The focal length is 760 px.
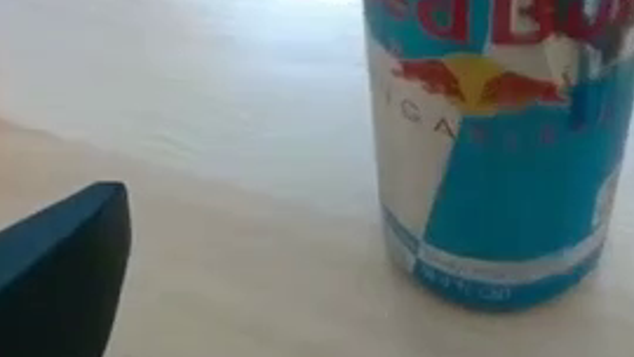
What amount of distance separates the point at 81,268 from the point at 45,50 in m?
0.195

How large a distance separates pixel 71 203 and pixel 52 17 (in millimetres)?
203

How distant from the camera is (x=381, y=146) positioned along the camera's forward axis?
16.2cm

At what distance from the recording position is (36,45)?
26.9 cm

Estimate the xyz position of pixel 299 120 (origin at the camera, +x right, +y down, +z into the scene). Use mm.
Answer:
(-5, -17, 228)

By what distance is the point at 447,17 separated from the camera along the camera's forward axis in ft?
0.404

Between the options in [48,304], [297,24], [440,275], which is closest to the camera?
[48,304]

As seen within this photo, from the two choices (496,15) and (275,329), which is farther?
(275,329)

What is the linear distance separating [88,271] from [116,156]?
0.135 m

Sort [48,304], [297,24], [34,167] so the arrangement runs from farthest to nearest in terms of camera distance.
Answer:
[297,24] → [34,167] → [48,304]

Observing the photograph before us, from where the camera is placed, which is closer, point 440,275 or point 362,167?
point 440,275

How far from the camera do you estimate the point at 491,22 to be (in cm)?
12.1

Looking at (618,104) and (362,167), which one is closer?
(618,104)

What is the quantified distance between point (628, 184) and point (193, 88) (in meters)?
0.132

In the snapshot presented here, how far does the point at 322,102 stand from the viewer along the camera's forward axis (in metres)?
0.232

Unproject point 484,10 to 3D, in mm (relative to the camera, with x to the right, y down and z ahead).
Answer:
(27, -27, 119)

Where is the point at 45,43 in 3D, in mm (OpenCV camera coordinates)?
(-95, -48, 270)

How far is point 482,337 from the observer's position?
173 millimetres

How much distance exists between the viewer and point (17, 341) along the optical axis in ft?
0.265

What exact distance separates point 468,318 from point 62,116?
0.460 feet

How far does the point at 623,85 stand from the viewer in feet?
0.452

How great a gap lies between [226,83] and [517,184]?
0.122m

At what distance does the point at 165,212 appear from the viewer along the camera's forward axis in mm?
209
